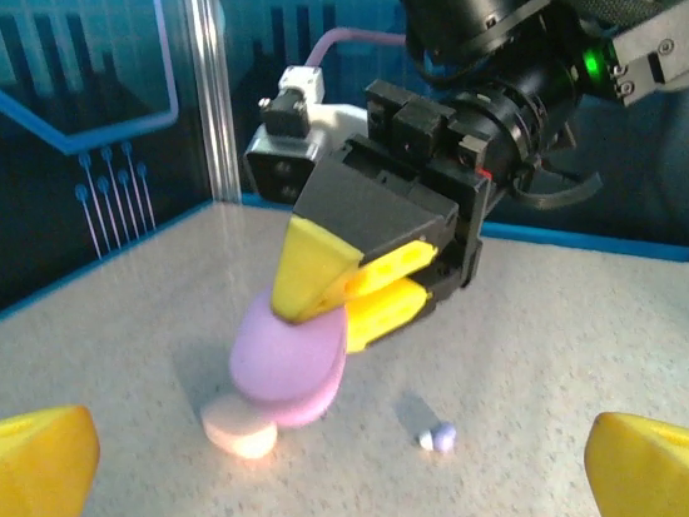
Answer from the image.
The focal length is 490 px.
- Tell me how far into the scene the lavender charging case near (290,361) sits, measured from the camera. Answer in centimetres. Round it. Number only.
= 17
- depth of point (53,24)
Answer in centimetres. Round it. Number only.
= 56
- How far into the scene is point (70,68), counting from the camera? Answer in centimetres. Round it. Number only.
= 59
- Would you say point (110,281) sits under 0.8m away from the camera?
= yes
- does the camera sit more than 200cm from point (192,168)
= no
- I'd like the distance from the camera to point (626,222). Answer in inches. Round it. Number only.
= 26
